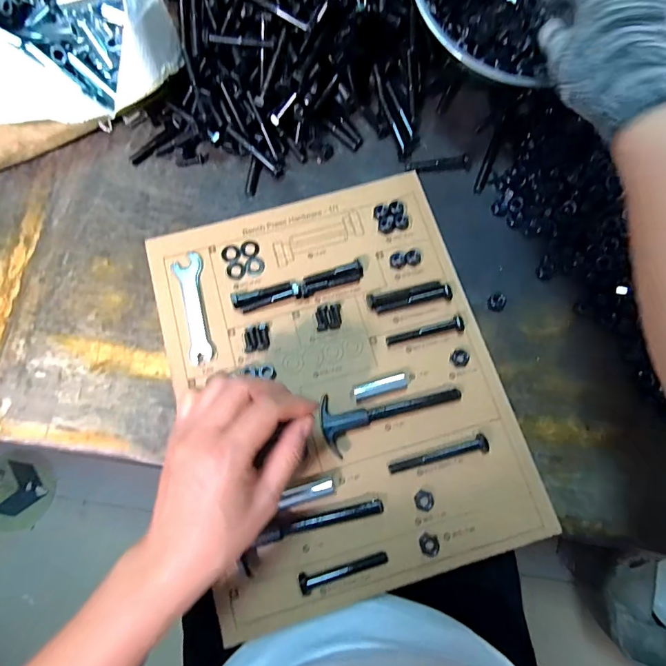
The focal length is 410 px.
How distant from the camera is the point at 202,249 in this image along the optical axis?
1.418 ft

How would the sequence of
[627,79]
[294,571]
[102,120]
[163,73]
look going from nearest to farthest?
[627,79], [294,571], [163,73], [102,120]

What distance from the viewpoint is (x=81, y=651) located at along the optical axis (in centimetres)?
25.2

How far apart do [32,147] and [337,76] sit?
0.337 meters

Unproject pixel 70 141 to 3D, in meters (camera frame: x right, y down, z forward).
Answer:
(-0.294, -0.214, 0.461)

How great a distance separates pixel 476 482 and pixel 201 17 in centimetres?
50.8

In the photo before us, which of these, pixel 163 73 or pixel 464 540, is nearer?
pixel 464 540

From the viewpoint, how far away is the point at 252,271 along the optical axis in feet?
1.406

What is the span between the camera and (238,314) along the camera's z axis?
0.413 meters

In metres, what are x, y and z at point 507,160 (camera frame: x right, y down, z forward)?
(0.191, -0.188, 0.450)

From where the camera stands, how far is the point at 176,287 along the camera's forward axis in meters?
0.422

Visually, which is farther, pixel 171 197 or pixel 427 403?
pixel 171 197

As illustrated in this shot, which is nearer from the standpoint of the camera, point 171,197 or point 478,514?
point 478,514

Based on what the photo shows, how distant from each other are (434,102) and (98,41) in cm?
37.5

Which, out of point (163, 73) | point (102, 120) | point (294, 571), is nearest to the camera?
point (294, 571)

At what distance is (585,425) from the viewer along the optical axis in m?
0.384

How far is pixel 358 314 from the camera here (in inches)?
16.23

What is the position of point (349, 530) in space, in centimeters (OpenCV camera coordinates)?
(1.5, 17.4, 36.2)

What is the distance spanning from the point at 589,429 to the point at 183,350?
39.3 centimetres

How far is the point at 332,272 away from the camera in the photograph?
0.411m

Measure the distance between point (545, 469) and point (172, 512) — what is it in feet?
1.041

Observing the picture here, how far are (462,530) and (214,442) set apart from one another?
24.0 centimetres

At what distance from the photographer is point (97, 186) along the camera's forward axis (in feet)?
1.505
